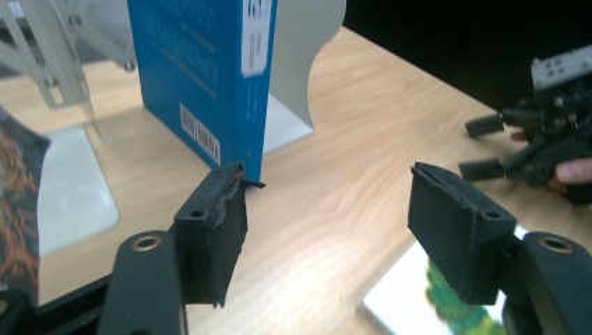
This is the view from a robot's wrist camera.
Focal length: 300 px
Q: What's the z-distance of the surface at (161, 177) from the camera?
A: Around 27.9cm.
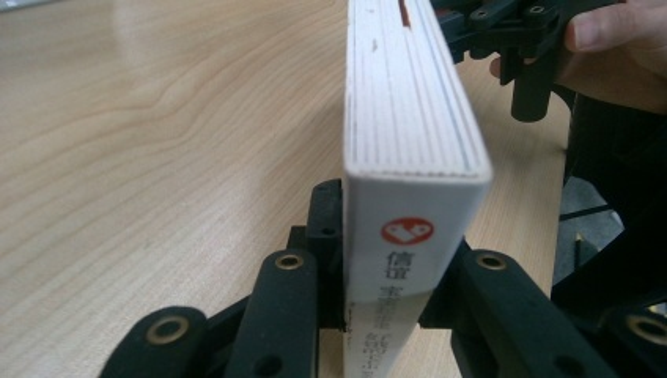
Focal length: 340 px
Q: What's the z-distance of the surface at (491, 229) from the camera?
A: Around 23.1cm.
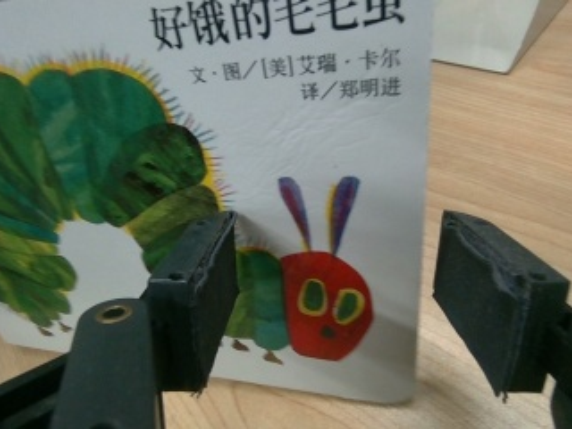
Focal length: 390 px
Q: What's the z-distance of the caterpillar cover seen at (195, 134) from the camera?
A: Around 8.5cm.
